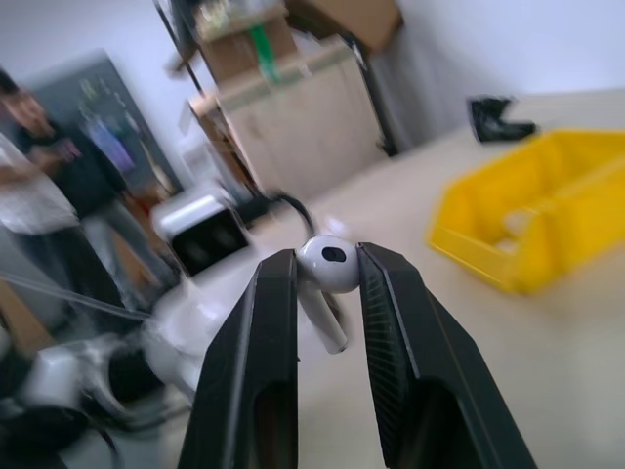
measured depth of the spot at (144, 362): 32.0 cm
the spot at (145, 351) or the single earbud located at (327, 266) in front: the single earbud located at (327, 266)
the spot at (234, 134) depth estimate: 102.8 cm
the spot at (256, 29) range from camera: 99.0 cm
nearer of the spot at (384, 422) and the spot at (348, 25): the spot at (384, 422)
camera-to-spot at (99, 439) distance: 33.7 cm
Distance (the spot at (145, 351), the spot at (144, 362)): 1.0 cm
